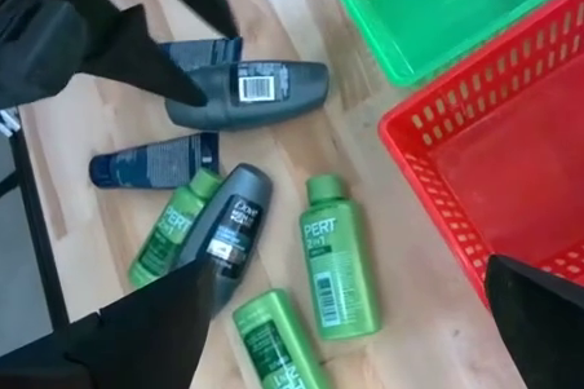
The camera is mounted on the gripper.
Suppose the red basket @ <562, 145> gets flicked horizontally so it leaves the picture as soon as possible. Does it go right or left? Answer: right
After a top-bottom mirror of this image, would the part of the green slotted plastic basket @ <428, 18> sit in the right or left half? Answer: right
